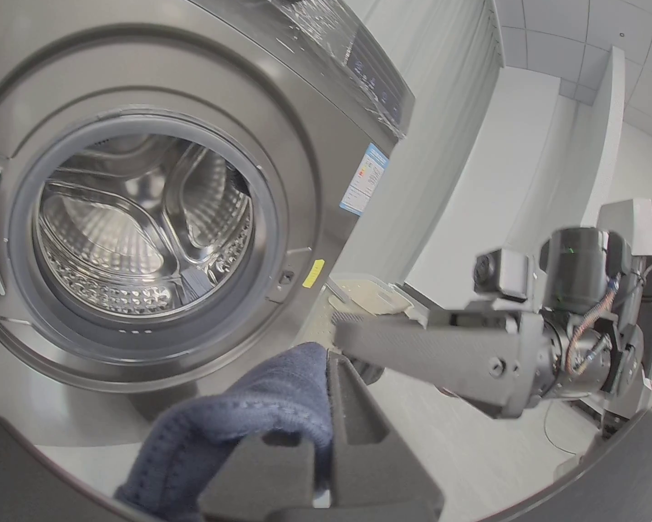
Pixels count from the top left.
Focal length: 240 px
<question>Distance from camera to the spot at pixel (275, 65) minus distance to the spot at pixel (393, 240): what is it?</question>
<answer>around -168.0 centimetres</answer>
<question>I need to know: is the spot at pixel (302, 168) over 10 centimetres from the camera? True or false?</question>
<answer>true</answer>
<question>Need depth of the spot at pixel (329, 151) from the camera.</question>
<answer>around 28.7 centimetres</answer>
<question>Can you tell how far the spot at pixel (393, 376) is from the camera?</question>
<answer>around 104.7 centimetres</answer>
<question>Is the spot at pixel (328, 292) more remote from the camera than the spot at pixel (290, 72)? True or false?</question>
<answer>true</answer>
